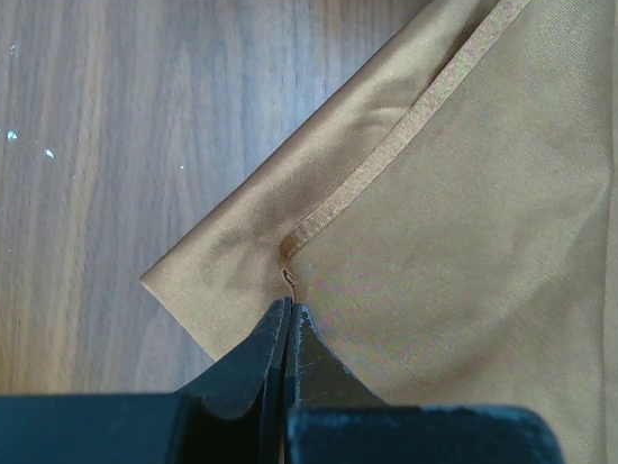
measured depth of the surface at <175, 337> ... 191 millimeters
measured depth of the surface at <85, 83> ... 192 millimeters
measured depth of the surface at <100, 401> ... 34 millimeters
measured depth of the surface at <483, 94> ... 168 millimeters
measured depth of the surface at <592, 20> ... 162 millimeters
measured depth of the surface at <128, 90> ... 190 millimeters
